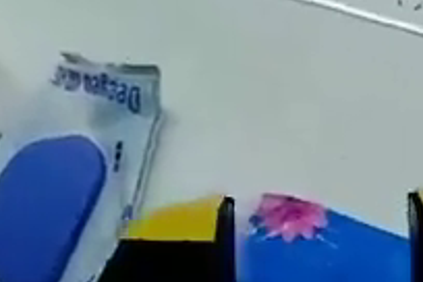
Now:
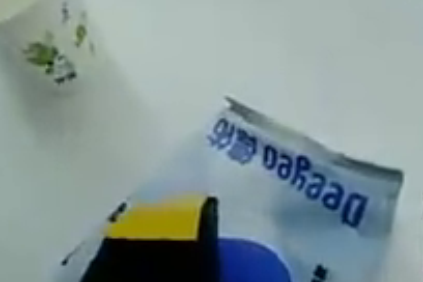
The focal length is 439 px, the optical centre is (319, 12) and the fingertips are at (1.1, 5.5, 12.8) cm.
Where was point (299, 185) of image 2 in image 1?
[104, 93]
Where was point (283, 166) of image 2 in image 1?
[95, 86]
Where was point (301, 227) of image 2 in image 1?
[107, 121]
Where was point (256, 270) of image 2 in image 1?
[81, 156]
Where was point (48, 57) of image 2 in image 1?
out of view
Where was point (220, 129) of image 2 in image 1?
[58, 74]
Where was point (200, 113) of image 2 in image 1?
[47, 69]
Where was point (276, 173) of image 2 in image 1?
[92, 91]
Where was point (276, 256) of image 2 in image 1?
[94, 143]
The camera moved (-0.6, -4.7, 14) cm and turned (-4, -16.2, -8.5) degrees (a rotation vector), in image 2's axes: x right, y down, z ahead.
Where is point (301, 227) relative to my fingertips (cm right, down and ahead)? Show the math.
Same point in image 1: (107, 121)
Lens distortion: large, but it has little effect on this depth
With the camera's turn undone = (107, 121) rotated by (4, 16.2, 8.5) degrees = (236, 60)
Disparity in y = 60 - 227 = -167 px
Pixels from centre = 60 - 12 = 48 px
Depth = (focal length * move down - pixels from centre * move ahead) / disparity = (439 * (-4.7) - 48 * 14) / (-167) = (-2063.3 - 672) / (-167) = -2735.3 / (-167) = 16.4 cm
Right of the camera ~ -0.7 cm
Down from the camera ~ 8.9 cm
From the fingertips = (right, down, depth) - fingertips = (-0.7, 8.9, 16.4) - (1.1, 5.5, 12.8) = (-1.8, 3.4, 3.6) cm
Would closing now pinch that exact spot? no
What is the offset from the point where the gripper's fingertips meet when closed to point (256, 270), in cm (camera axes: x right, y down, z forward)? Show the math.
Same point in image 1: (81, 156)
Lens distortion: too large to triangulate
Depth by eye ~ 15.6 cm
Right of the camera ~ -2.6 cm
Down from the camera ~ 10.6 cm
From the fingertips = (right, down, depth) - fingertips = (-2.6, 10.6, 15.6) - (1.1, 5.5, 12.8) = (-3.7, 5.1, 2.8) cm
Would closing now pinch that exact spot? no
